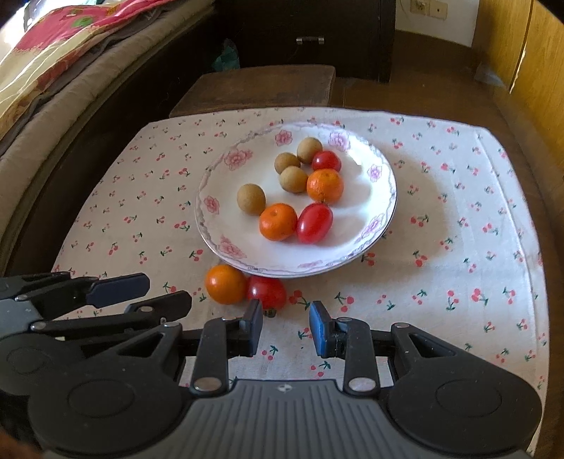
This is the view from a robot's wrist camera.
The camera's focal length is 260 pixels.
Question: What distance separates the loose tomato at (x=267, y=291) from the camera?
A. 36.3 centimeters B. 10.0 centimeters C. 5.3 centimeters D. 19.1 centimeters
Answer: D. 19.1 centimeters

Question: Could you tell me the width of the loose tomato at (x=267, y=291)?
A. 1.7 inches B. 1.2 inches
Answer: B. 1.2 inches

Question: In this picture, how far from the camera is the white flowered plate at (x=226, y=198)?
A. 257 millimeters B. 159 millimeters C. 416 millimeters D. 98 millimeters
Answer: A. 257 millimeters

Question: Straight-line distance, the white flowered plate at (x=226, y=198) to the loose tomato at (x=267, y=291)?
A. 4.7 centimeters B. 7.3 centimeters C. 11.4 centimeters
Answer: C. 11.4 centimeters

